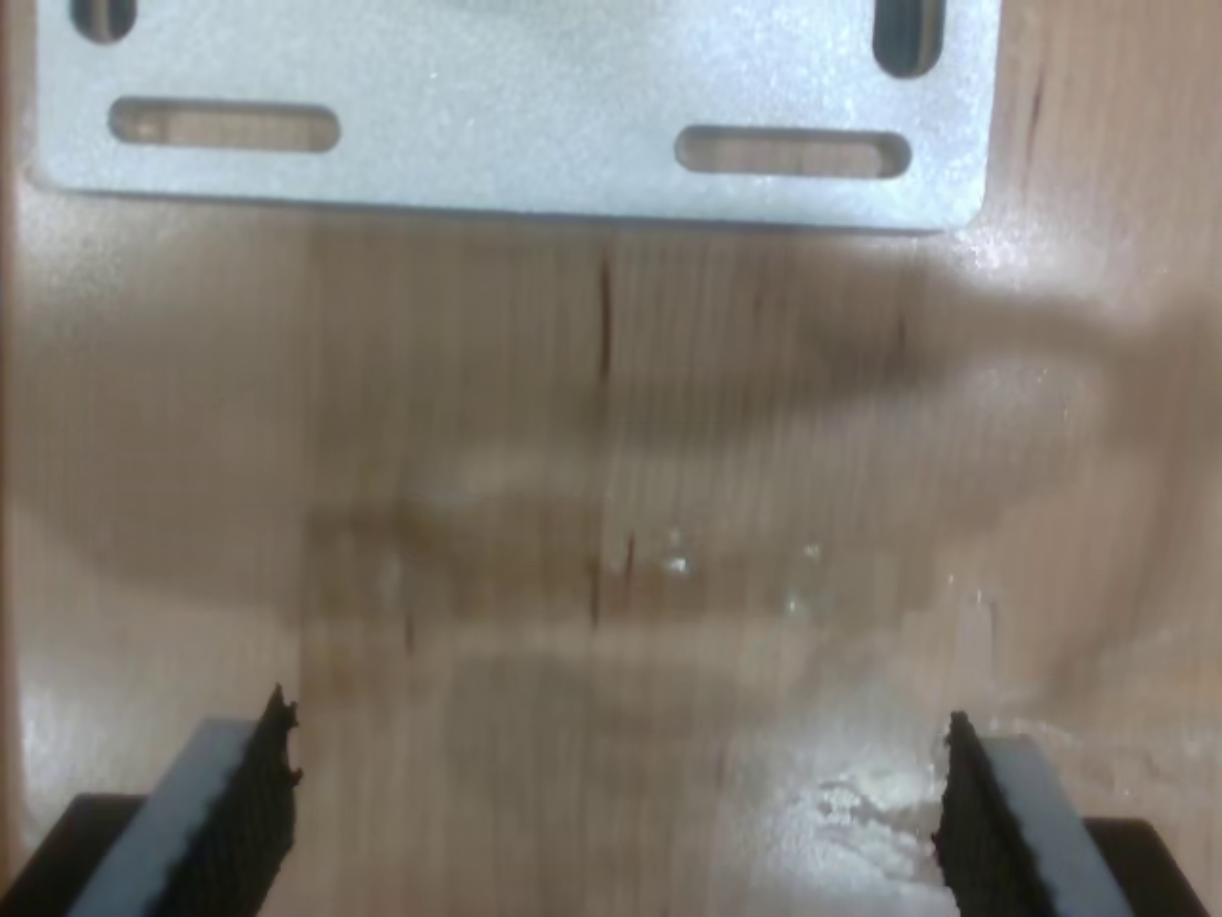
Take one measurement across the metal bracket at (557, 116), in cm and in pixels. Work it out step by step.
True span ≈ 12.2 cm
Edge pixels: (37, 116), (990, 116)
Span in pixels = 990 - 37 = 953 px
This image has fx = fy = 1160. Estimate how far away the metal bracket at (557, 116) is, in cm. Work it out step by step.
Distance = focal length × true span / span in pixels = 1160 × 12.2 / 953 = 14.8 cm
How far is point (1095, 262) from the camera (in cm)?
15.7
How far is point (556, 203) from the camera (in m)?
0.152
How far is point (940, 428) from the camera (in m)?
0.160
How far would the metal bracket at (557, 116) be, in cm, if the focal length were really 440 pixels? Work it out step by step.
Distance = focal length × true span / span in pixels = 440 × 12.2 / 953 = 5.6 cm
